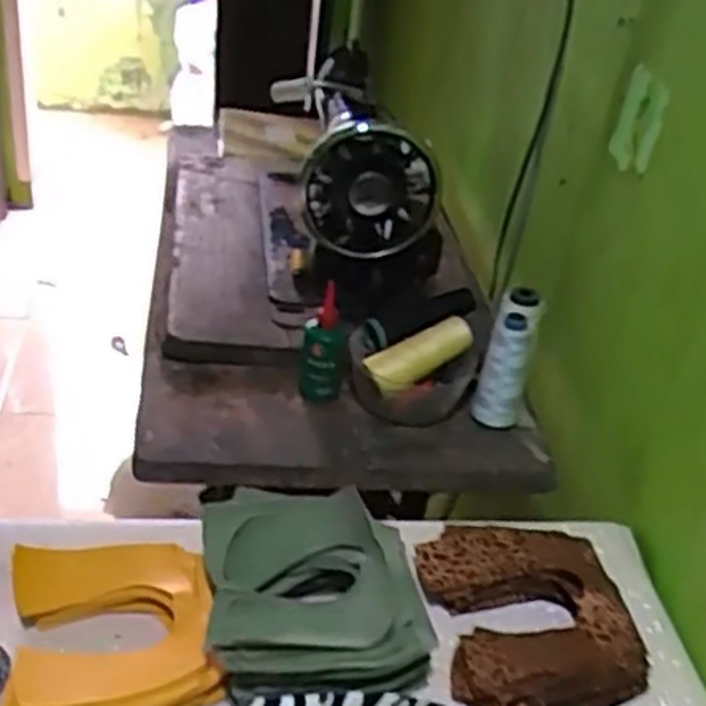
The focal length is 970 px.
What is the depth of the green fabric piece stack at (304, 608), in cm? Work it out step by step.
Endpoints: (206, 637), (437, 637)
Physical size: about 16.2 cm
Size in pixels = 437 - 206 = 231 px
Depth = focal length * physical size / size in pixels = 970 * 16.2 / 231 = 68.0 cm
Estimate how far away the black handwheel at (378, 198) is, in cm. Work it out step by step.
Endpoints: (301, 189), (440, 189)
Physical size: about 14.1 cm
Size in pixels = 440 - 301 = 139 px
Depth = focal length * physical size / size in pixels = 970 * 14.1 / 139 = 98.4 cm
